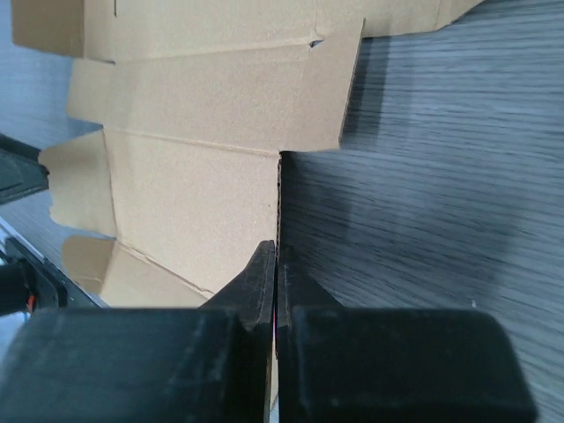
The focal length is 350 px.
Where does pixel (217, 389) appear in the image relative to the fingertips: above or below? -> below
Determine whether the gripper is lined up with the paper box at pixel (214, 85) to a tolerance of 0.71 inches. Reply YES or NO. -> NO
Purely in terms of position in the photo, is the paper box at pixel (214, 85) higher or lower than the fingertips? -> higher
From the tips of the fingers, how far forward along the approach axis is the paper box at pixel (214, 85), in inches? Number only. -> 3.6
